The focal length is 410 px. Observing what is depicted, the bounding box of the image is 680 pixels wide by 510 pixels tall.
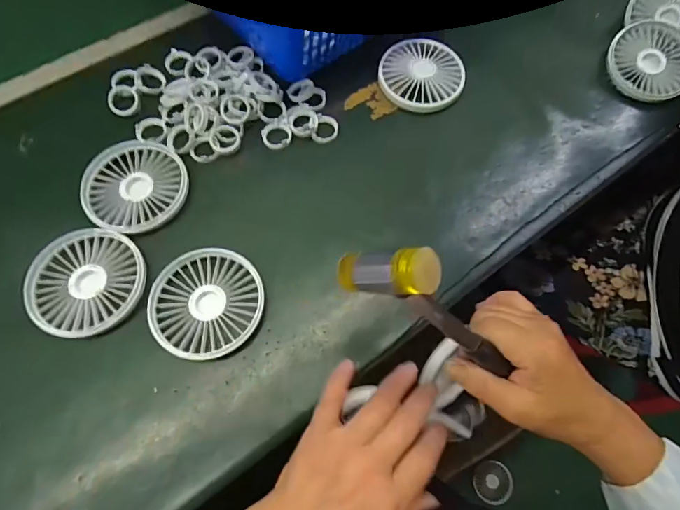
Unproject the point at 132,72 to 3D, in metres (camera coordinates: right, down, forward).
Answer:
(-0.195, -0.173, 0.404)

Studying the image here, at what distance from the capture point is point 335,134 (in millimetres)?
390

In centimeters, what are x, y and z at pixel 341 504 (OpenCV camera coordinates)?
(0.1, 15.3, 25.4)

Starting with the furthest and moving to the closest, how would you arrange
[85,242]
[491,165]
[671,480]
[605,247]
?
[605,247] → [491,165] → [85,242] → [671,480]

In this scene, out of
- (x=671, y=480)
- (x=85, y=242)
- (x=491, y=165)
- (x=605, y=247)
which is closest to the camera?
(x=671, y=480)

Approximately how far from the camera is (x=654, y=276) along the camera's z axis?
478 millimetres

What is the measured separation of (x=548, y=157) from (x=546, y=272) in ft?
0.623

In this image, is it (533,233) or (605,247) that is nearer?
(533,233)

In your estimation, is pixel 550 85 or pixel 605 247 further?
pixel 605 247

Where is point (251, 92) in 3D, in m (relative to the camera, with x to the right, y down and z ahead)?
(-0.082, -0.152, 0.392)

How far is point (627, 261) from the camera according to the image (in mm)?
500

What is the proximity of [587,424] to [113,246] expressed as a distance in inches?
14.96

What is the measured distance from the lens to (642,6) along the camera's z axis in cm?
40.7

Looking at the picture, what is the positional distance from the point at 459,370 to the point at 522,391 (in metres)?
0.043

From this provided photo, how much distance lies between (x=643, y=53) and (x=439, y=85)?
0.208 metres

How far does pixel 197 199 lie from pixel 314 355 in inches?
6.92

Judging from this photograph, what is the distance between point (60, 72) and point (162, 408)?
33.5cm

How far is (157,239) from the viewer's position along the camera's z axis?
0.360m

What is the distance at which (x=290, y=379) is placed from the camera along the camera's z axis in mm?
321

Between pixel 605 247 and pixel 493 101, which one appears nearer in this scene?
pixel 493 101

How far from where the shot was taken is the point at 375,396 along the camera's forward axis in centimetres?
28.6

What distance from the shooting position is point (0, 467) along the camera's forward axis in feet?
1.008

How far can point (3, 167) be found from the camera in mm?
393
